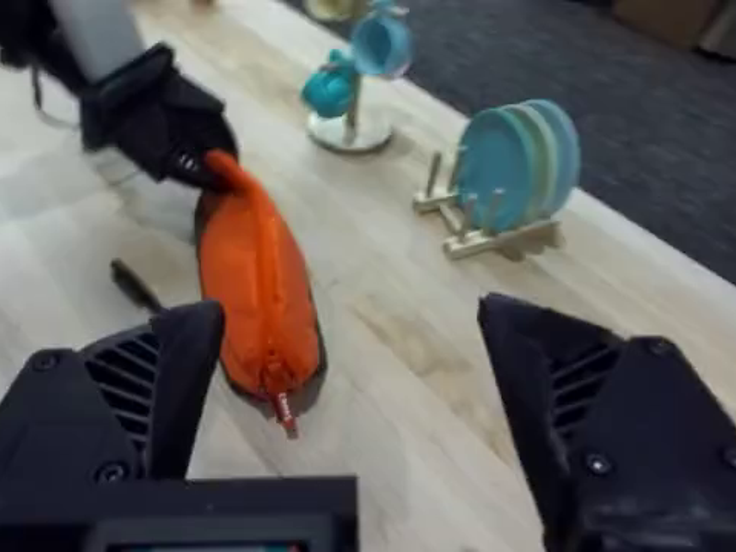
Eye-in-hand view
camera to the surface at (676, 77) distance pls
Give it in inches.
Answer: I'd estimate 103.3 in.
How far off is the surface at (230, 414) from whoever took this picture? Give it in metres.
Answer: Close to 0.419 m.
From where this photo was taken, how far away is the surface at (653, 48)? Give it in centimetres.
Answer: It's roughly 280.4 cm from the lens.
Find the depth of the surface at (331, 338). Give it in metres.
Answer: 0.472 m.
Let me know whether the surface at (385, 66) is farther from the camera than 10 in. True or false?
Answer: True.
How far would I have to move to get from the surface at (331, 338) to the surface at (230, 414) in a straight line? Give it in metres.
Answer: About 0.104 m.
